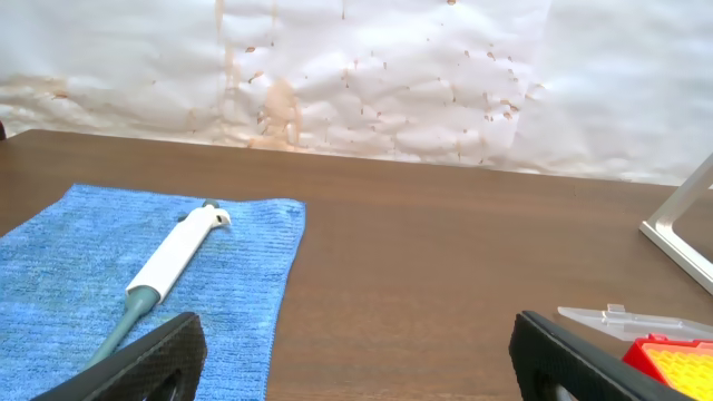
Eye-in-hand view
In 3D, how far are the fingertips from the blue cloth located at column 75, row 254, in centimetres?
Around 37.2 cm
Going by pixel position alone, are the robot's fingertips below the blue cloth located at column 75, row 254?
Yes
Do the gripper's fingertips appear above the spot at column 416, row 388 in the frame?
Yes
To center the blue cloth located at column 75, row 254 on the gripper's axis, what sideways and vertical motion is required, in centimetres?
28.4 cm left, then 13.0 cm down
